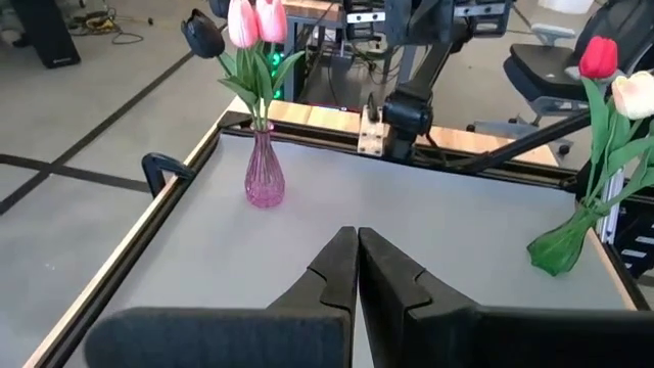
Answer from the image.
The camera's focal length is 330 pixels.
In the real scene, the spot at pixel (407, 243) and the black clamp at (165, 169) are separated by 0.434 meters, point to point.
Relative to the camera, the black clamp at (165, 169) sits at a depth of 0.581 meters.
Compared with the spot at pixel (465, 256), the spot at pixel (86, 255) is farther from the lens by 0.941 meters.
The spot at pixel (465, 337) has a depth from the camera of 0.041 meters.
